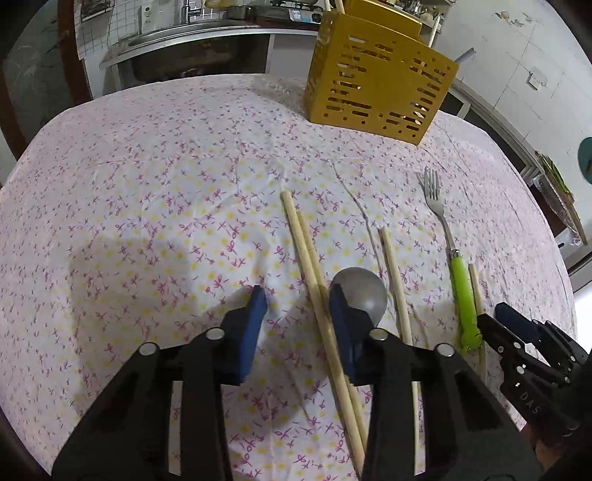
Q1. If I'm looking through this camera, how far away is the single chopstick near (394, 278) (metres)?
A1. About 0.144 m.

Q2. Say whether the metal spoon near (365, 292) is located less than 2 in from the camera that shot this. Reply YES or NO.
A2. NO.

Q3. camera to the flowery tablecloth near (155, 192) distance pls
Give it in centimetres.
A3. About 14.7 cm.

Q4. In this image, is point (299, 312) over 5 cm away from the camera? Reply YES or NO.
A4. YES.

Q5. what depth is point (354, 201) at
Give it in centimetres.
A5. About 17.5 cm.

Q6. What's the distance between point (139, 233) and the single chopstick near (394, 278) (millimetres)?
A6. About 176 mm.

